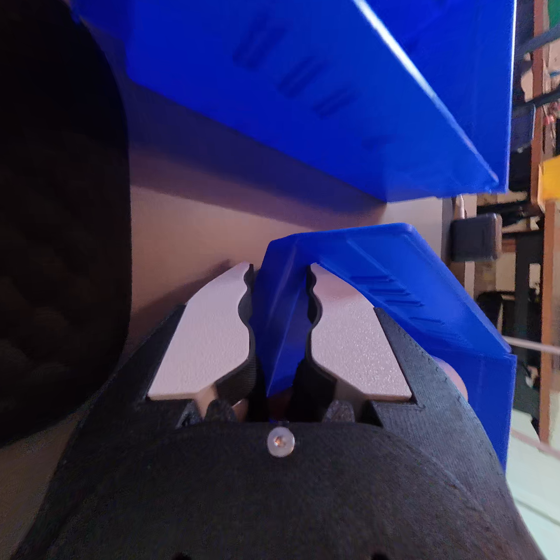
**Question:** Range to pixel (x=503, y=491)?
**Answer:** 4.7 cm

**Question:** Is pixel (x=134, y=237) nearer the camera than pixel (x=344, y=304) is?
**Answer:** No

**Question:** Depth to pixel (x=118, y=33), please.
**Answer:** 9.4 cm

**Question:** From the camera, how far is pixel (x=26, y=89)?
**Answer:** 8.6 cm

